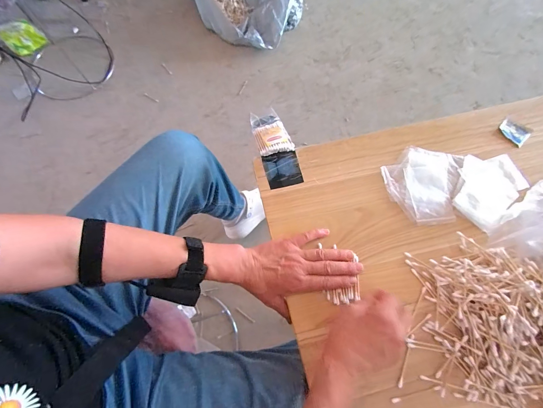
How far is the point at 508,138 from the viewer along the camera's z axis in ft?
1.643

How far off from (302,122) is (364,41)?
0.523m

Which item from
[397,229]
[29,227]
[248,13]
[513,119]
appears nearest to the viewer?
[29,227]

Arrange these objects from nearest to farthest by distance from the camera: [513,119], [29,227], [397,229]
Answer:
[29,227], [397,229], [513,119]

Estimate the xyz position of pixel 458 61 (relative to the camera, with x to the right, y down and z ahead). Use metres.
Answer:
(0.850, -0.647, 1.225)

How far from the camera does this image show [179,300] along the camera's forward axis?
373 mm

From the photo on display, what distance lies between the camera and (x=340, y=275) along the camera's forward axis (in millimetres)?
399

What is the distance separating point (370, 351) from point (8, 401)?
0.335 m

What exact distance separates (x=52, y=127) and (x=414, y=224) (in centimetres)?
132.2

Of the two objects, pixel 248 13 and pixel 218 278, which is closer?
pixel 218 278

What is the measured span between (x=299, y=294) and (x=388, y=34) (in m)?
1.338

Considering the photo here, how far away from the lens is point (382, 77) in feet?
3.751

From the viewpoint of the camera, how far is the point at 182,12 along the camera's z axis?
4.367 feet

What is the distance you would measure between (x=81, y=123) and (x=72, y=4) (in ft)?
1.915

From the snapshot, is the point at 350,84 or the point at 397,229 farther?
the point at 350,84

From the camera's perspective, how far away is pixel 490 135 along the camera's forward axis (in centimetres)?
50.4

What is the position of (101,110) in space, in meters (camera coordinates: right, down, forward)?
(-0.687, -0.377, 1.091)

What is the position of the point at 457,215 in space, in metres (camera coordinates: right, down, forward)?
(0.307, 0.018, 0.447)

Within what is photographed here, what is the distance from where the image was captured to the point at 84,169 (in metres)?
1.043

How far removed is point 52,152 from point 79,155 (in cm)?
10.8

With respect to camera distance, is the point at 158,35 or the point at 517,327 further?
the point at 158,35

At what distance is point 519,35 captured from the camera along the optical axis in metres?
1.243

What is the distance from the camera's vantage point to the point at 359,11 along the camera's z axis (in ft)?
4.323
